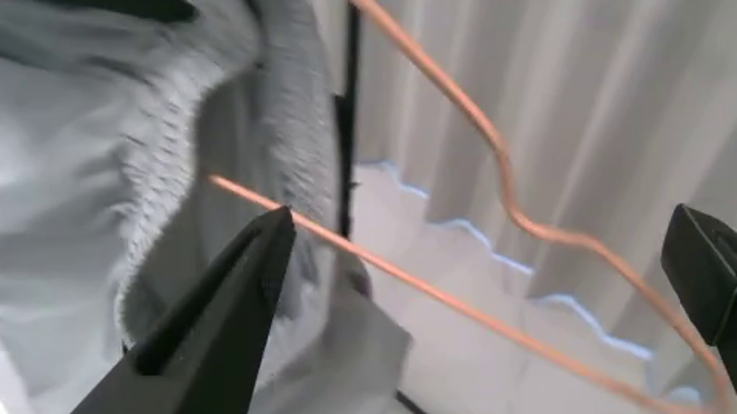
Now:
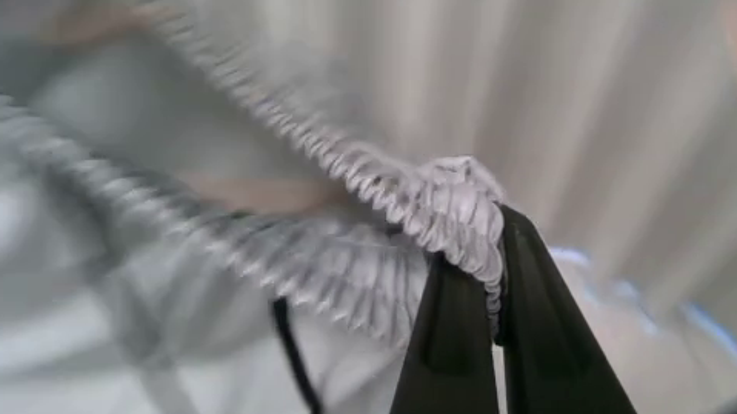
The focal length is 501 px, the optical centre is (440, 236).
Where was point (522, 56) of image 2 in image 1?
[609, 150]
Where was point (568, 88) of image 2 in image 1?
[649, 184]
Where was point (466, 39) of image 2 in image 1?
[560, 130]
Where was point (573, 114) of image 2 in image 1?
[651, 208]
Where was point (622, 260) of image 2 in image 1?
[687, 356]
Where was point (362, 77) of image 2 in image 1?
[460, 152]
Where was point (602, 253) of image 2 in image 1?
[667, 346]
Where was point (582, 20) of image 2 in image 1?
[669, 126]
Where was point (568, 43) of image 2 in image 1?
[654, 144]
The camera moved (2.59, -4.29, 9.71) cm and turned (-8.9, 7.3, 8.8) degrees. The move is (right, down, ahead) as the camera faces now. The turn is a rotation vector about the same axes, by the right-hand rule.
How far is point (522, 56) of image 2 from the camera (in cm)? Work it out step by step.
Same point in image 1: (609, 150)
Lens distortion: small
With the camera's turn undone = (609, 150) rotated by (8.9, -7.3, -8.8) degrees = (525, 51)
Disparity in y = 51 − 56 = -5 px, too small to triangulate
Estimated depth ≈ 106.2 cm
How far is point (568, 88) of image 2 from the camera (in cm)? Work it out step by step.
Same point in image 1: (649, 184)
Lens distortion: small
With the camera's turn undone = (649, 184) rotated by (8.9, -7.3, -8.8) degrees = (567, 81)
Disparity in y = 81 − 88 = -7 px, too small to triangulate
Estimated depth ≈ 106.5 cm
